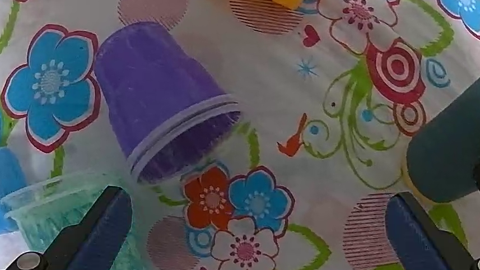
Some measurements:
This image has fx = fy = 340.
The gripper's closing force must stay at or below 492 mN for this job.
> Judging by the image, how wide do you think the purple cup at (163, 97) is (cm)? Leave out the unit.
5.7
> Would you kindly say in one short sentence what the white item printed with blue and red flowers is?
It is a tablecloth.
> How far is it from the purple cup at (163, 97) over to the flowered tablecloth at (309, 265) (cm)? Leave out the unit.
13.8
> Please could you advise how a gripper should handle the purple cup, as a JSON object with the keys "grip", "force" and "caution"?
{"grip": "close the fingers across the outside of the cup", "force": "gentle", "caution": "avoid squashing the thin wall or dragging the cloth"}
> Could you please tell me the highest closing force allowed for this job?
The highest closing force allowed is 492 mN.
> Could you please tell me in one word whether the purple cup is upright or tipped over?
Tipped
